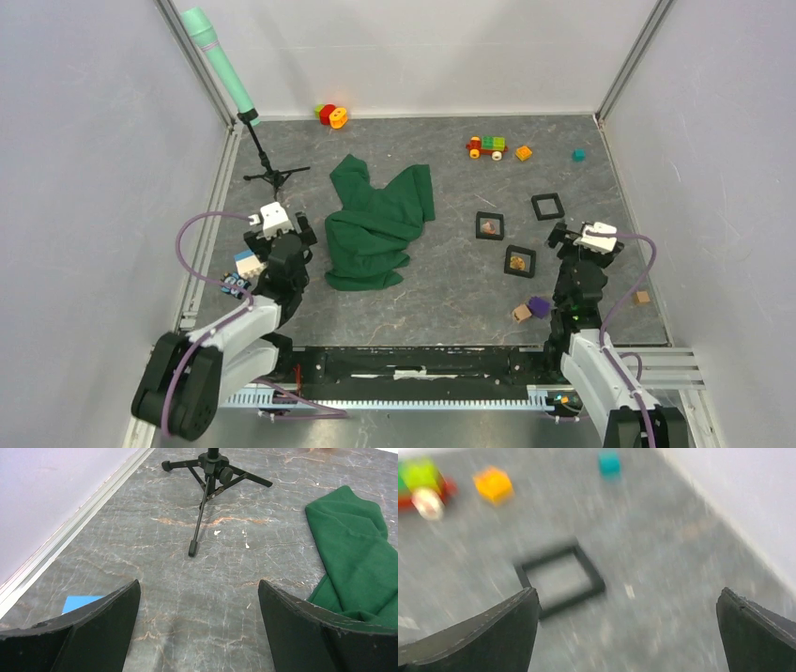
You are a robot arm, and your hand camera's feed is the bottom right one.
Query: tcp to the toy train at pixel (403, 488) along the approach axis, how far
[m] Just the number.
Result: 0.22
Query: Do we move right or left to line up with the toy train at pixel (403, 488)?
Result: left
